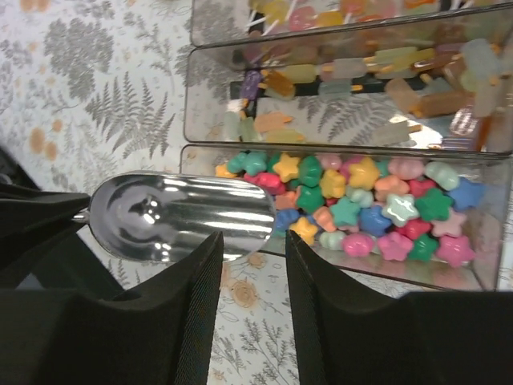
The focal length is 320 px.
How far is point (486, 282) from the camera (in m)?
0.178
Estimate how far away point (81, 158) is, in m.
0.425
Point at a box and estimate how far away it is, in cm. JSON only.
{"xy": [483, 228], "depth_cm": 19.5}
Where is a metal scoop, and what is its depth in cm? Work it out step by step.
Pixel: (145, 216)
Opposite edges: (83, 211), (272, 226)
Size in the image = sqrt((272 - 83)^2 + (226 - 211)^2) = 190 px
Actual size ≈ 11.5 cm
Depth = focal length * actual size / size in the image = 320 * 11.5 / 190 = 19.4 cm
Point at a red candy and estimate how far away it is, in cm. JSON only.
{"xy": [415, 228], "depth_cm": 22.0}
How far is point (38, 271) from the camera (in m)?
0.479
